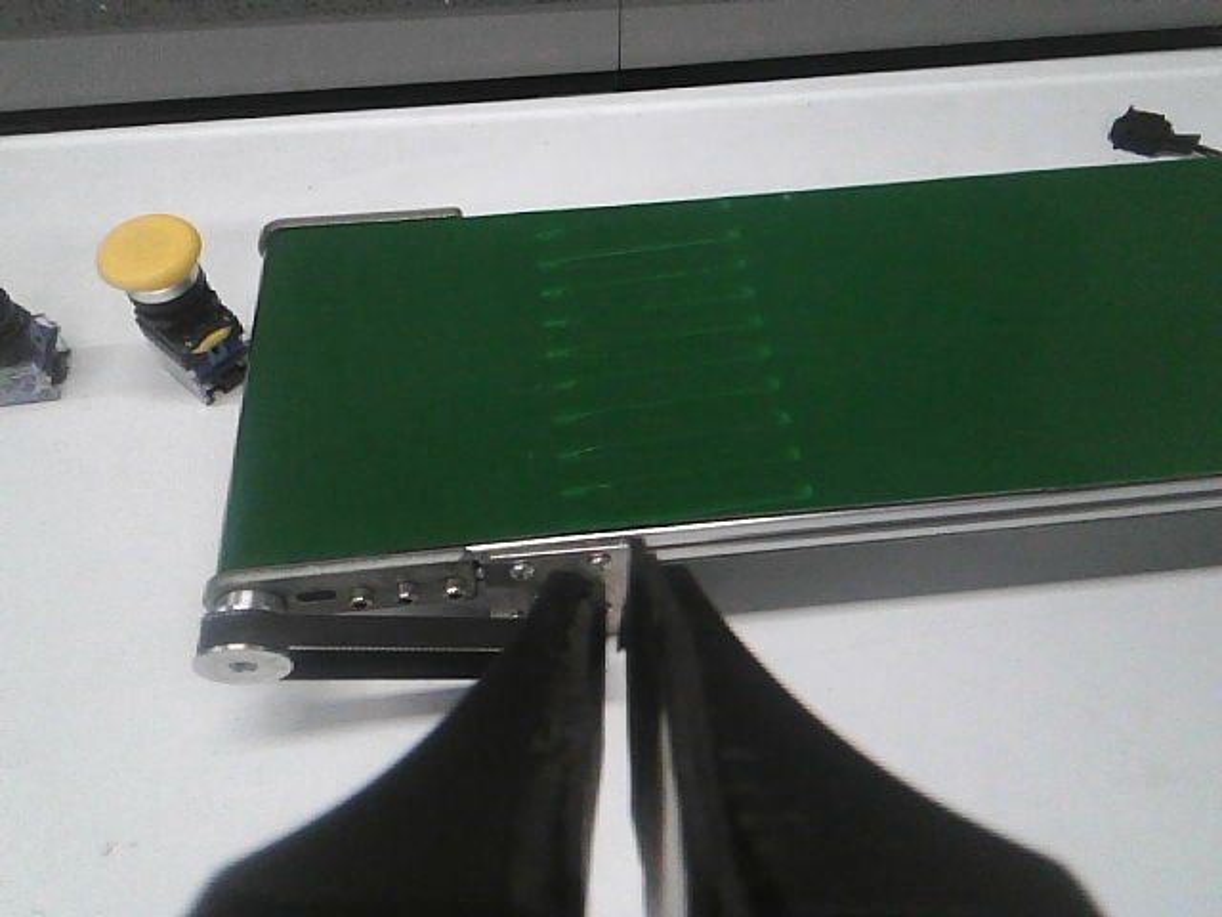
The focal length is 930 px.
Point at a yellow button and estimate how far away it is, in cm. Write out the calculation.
Pixel: (149, 253)
Opposite edges: (98, 253), (199, 253)
Apparent size = 199 - 98 = 101 px
Real size ≈ 3.7 cm
Distance = focal length · real size / apparent size = 930 · 3.7 / 101 = 34.1 cm
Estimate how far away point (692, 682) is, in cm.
8.7
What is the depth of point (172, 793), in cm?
31.7
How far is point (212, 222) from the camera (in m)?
0.475
